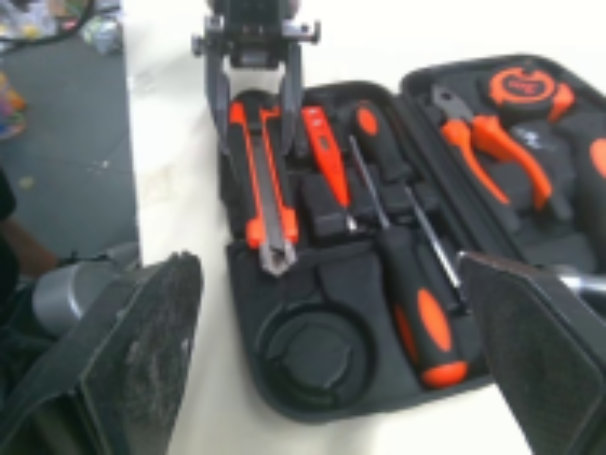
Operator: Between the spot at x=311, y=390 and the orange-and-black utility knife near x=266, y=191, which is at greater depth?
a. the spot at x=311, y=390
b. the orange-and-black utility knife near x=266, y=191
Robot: b
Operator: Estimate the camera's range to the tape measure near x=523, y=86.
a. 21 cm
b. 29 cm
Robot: b
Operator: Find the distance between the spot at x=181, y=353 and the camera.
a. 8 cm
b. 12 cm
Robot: a
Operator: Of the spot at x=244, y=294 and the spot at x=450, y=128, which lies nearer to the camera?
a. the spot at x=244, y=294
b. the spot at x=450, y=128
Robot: a
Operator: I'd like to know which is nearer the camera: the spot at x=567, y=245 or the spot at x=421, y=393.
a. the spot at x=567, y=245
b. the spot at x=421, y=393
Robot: b
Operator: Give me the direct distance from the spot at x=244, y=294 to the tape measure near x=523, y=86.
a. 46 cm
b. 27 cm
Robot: b
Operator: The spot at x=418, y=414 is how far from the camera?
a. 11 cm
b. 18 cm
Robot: b
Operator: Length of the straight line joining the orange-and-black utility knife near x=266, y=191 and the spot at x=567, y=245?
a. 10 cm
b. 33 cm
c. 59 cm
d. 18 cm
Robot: d
